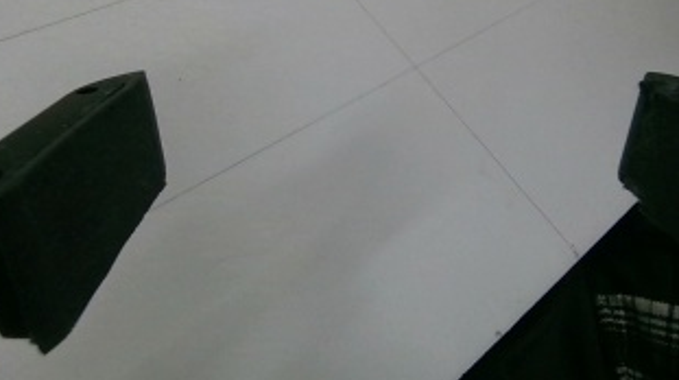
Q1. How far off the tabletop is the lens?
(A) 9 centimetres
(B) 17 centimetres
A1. B

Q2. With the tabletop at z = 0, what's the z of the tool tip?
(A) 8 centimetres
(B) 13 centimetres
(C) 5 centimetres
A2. A

